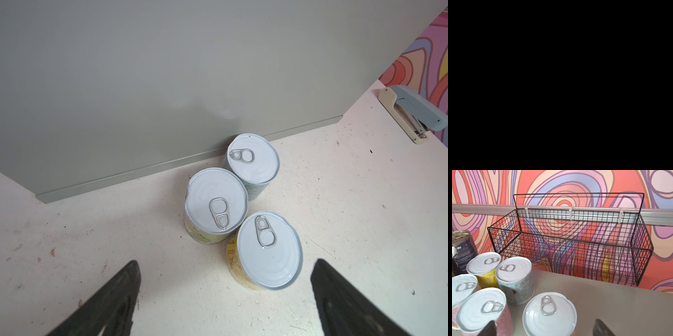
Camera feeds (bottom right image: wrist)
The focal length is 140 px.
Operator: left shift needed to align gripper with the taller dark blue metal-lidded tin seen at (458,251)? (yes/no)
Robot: yes
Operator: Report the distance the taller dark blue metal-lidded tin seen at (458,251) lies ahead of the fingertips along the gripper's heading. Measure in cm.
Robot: 21.3
